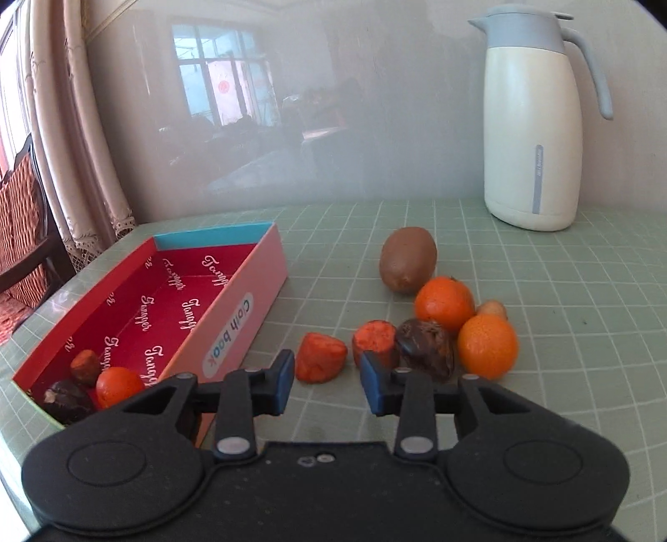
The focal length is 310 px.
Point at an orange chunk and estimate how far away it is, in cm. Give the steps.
Position in the image: (320, 362)
Endpoints: (313, 384), (327, 335)
Span in pixels = √((327 − 313)² + (384 − 335)²) = 51 px
Actual span ≈ 3.2 cm
Distance from the camera = focal length × actual span ÷ span in pixels = 310 × 3.2 ÷ 51 = 19.5 cm
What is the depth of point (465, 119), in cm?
35.1
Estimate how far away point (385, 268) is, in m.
0.23
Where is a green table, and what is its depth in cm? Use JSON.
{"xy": [584, 292], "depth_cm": 19.7}
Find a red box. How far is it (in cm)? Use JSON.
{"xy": [234, 309], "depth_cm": 20.2}
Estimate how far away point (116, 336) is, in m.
0.26
